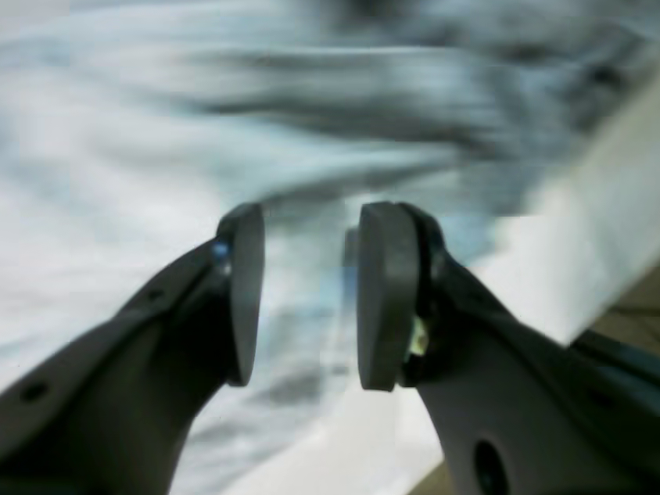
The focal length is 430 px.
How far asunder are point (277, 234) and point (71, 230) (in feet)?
0.249

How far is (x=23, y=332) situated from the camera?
159 millimetres

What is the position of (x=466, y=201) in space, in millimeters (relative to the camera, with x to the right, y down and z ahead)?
(56, -19, 175)

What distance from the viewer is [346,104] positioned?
0.538ft

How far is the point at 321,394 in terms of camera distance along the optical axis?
0.179 meters

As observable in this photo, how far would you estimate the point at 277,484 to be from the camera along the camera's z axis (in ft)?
0.596

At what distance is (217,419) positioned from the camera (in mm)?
174

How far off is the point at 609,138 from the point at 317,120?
4.87 inches

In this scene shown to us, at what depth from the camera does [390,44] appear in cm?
16.3

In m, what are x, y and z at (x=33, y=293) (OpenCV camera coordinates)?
(-0.111, 0.017, 0.158)

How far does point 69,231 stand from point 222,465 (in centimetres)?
11.2

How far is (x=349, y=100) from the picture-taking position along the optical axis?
0.538 feet

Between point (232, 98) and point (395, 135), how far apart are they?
0.064 m

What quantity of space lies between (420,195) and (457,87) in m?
0.044

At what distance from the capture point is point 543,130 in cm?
17.5

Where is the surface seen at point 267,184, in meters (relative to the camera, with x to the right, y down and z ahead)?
(-0.024, -0.024, 0.164)

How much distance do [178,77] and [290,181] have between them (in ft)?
0.181

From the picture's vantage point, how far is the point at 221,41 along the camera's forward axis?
0.155m
